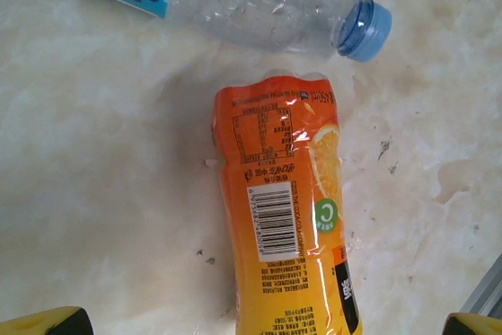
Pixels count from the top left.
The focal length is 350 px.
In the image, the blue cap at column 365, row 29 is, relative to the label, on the right.
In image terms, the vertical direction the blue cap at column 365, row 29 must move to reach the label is down.
